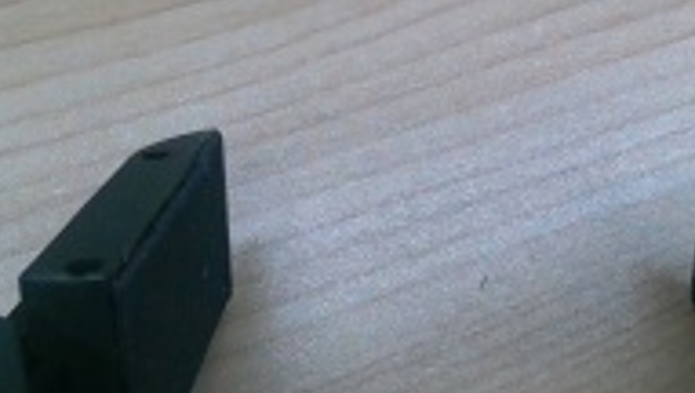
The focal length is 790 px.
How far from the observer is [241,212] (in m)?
0.12

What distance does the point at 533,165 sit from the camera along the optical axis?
11.9cm

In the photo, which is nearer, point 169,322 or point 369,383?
point 169,322

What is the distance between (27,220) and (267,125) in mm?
37

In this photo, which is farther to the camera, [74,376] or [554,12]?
[554,12]

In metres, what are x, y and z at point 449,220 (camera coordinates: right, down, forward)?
(0.015, 0.003, 0.116)

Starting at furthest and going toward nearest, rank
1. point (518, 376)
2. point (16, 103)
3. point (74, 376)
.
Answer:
point (16, 103) > point (518, 376) > point (74, 376)

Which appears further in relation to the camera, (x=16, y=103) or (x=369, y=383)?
(x=16, y=103)

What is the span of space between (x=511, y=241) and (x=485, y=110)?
2.2 cm

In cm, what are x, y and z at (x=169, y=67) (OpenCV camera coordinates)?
(-2.9, -2.1, 12.8)

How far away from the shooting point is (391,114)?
123mm

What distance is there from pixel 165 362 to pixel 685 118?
8.8cm

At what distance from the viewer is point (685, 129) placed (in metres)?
0.12

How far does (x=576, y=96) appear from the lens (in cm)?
12.4

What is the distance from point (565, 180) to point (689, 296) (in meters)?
0.02

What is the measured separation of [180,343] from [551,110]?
70mm

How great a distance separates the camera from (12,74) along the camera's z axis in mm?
129

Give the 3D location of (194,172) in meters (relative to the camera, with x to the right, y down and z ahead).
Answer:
(-0.016, -0.003, 0.085)

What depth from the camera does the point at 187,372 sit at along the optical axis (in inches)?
3.26

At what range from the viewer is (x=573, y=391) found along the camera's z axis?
0.10 m

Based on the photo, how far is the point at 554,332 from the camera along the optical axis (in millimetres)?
108

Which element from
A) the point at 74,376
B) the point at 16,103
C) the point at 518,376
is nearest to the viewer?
the point at 74,376

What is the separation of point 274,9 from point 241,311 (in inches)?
2.05
